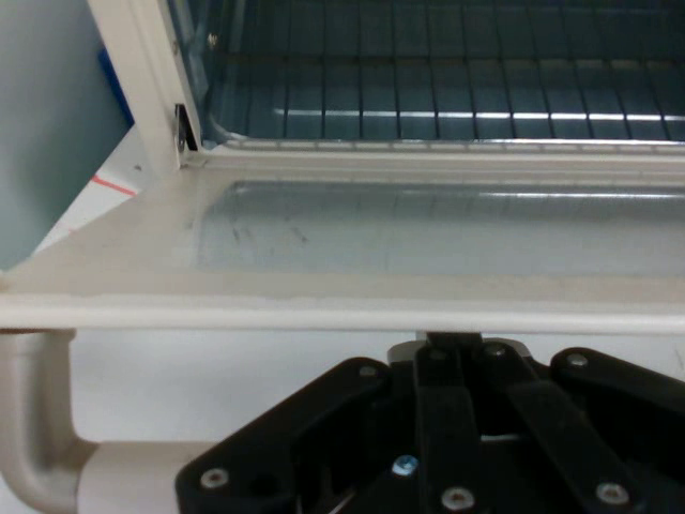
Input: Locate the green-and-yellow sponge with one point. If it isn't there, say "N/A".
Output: N/A
Input: what is distance of the rack @ 450,102 to the camera
If it isn't there, say "N/A".
Output: It's about 17 in away.
Input: Estimate the distance between the camera and the surface at 595,34.
Output: Roughly 18 in.
